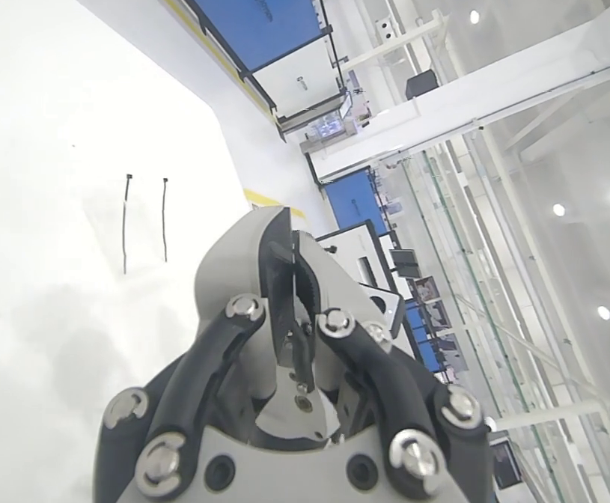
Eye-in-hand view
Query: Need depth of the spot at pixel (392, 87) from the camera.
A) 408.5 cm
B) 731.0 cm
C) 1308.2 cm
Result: A
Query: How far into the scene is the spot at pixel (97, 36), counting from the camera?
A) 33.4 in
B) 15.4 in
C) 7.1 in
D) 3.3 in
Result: B
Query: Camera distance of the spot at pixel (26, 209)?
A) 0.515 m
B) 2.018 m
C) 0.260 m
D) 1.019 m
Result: C
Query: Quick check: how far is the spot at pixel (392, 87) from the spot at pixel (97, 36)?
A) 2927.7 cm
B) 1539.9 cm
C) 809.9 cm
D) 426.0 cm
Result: D
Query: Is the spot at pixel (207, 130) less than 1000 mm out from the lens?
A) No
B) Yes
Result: B
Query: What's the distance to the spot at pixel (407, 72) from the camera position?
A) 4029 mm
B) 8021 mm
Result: A
